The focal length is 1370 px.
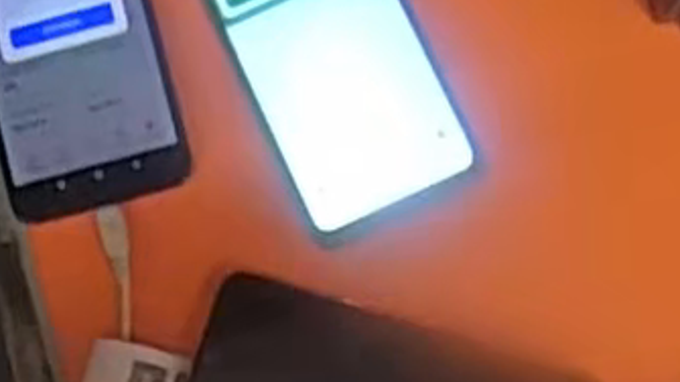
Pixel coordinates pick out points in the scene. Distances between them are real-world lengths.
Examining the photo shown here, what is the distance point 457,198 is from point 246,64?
10.0 centimetres

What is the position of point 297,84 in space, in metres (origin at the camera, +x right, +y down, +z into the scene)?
(-0.017, -0.043, 0.551)

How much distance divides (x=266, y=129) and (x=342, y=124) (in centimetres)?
3.0

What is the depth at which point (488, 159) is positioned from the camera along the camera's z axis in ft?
1.778

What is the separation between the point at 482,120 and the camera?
1.785 feet

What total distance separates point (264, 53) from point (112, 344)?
131 millimetres

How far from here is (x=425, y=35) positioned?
21.66 inches

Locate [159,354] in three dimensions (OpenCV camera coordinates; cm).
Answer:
(-7.0, 6.3, 53.0)

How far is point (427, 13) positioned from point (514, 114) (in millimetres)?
54

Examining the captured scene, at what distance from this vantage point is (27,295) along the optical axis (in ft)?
1.781

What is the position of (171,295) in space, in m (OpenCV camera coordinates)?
(-0.067, 0.042, 0.543)

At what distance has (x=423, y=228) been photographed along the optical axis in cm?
54.4

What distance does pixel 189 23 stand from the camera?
1.819 feet

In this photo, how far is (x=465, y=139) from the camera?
544 millimetres

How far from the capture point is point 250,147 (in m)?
0.549

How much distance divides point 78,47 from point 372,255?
14.5 cm

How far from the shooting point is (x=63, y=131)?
1.796 feet

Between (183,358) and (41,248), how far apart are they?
7.3 cm
